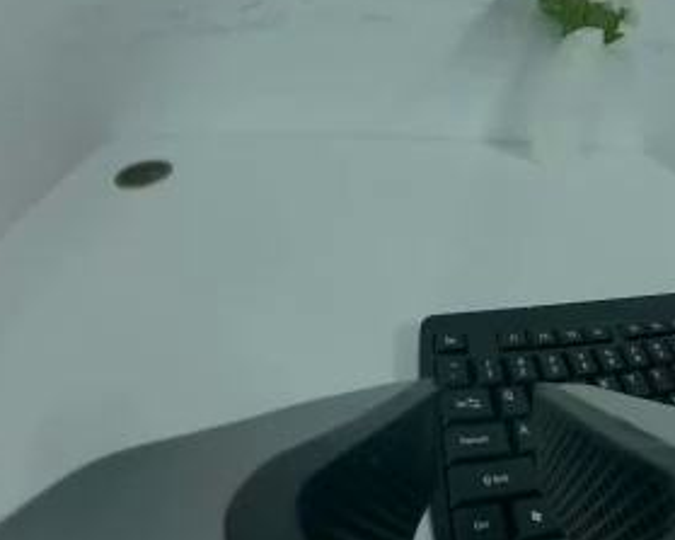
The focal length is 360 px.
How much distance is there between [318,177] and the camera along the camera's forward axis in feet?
1.355

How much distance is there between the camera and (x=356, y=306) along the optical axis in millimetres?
277

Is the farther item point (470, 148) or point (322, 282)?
point (470, 148)

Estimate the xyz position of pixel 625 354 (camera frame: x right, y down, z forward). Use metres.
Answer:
(0.150, 0.055, 0.159)

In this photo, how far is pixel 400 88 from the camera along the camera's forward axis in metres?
0.462

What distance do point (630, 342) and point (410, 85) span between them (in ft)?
1.402

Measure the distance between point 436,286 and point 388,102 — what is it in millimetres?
310

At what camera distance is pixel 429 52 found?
0.427m

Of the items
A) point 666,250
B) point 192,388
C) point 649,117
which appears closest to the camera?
point 192,388

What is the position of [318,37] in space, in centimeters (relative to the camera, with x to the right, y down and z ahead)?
(-4.4, -29.0, 42.8)

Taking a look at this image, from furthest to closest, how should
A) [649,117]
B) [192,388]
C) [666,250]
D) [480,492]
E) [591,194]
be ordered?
[649,117]
[591,194]
[666,250]
[192,388]
[480,492]

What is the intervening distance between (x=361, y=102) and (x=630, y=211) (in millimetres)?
389

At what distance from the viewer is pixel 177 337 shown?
26.5 cm

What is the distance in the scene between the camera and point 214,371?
0.801ft

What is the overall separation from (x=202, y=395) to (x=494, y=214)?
30.0cm

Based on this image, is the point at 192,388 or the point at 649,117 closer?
the point at 192,388

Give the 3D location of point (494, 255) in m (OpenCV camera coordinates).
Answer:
(0.136, -0.010, 0.304)

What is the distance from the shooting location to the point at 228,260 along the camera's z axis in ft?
1.049

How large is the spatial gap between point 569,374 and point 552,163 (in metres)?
0.385

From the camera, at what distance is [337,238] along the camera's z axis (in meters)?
0.333

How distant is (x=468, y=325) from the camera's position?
22.2 centimetres

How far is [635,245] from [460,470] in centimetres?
31.0

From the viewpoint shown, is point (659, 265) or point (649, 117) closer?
point (659, 265)
